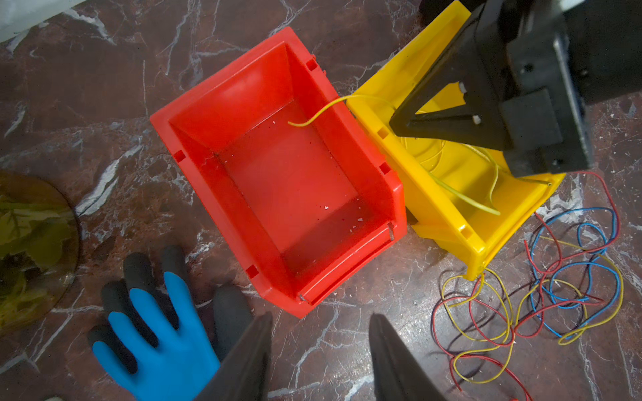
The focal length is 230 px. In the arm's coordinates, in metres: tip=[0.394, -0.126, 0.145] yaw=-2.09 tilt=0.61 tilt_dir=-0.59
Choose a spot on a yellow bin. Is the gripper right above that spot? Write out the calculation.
Yellow bin: at (452, 222)
Going straight down, the gripper lands at: (315, 280)
Error right in the picture ≈ 0.096 m
Error up in the picture ≈ 0.043 m
Picture right, in the arm's axes = (cos(yaw), sin(yaw)) = (cos(-2.09), sin(-2.09)) = (-0.496, -0.868)
Picture up, in the arm's axes = (-sin(yaw), cos(yaw)) = (0.868, -0.496)
Move = error right × picture right + error up × picture up = 0.096 × (-0.496, -0.868) + 0.043 × (0.868, -0.496) = (-0.010, -0.105) m
Goal = tip + move = (0.394, -0.126) + (-0.010, -0.105) = (0.384, -0.231) m
Distance to move = √((-0.010)² + (-0.105)²) = 0.105 m
Lined up (within 0.02 m)? 0.105 ≥ 0.02, so no
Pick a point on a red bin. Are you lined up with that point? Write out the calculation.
Red bin: at (249, 90)
Going straight down, the gripper lands at: (315, 280)
Error right in the picture ≈ -0.054 m
Error up in the picture ≈ 0.145 m
Picture right, in the arm's axes = (cos(yaw), sin(yaw)) = (cos(-2.09), sin(-2.09)) = (-0.496, -0.868)
Picture up, in the arm's axes = (-sin(yaw), cos(yaw)) = (0.868, -0.496)
Move = error right × picture right + error up × picture up = -0.054 × (-0.496, -0.868) + 0.145 × (0.868, -0.496) = (0.153, -0.025) m
Goal = tip + move = (0.394, -0.126) + (0.153, -0.025) = (0.547, -0.151) m
Distance to move = √(0.153² + (-0.025)²) = 0.155 m
Lined up (within 0.02 m)? 0.155 ≥ 0.02, so no
